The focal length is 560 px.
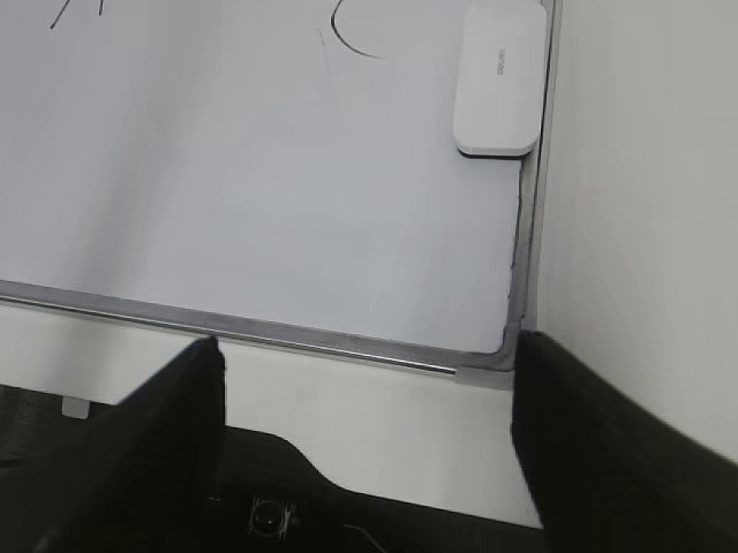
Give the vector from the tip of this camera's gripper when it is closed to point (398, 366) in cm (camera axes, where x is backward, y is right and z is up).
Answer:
(-24.8, 1.9, -4.7)

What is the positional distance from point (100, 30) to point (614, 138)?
0.465 m

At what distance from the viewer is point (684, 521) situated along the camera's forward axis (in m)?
0.063

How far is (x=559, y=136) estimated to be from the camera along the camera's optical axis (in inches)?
16.67

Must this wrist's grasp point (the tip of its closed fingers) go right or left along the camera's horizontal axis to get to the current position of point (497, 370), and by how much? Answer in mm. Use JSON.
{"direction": "right", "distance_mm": 79}

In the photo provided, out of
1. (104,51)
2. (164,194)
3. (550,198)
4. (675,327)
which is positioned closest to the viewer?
(675,327)

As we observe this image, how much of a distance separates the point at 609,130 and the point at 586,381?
36.7 cm

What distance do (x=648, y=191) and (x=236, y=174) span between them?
0.305 m

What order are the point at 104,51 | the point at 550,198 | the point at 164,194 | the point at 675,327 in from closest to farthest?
the point at 675,327
the point at 550,198
the point at 164,194
the point at 104,51

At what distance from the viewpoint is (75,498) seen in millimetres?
65

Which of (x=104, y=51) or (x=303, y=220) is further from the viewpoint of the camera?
(x=104, y=51)

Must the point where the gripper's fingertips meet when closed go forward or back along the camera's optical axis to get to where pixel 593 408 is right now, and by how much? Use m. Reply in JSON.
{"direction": "back", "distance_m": 0.032}

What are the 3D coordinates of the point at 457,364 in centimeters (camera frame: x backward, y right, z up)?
(-35.9, 5.4, -6.9)

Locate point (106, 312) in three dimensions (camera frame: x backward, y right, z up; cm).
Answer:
(-41.9, -19.5, -4.2)

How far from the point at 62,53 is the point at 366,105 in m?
0.300

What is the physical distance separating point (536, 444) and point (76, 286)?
0.411 meters

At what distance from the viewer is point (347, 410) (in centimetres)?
36.9

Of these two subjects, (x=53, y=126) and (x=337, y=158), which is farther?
(x=53, y=126)

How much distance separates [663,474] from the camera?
72 millimetres

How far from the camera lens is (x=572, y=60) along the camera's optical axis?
1.469 feet

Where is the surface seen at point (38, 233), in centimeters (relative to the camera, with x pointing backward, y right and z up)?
(-45.5, -26.6, 1.8)

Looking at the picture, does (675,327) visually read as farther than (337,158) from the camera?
No

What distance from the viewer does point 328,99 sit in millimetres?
464

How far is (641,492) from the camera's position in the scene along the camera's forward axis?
7.2cm

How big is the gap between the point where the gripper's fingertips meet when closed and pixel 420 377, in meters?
0.257

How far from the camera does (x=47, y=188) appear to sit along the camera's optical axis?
0.471 meters

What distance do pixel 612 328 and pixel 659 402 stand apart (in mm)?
50
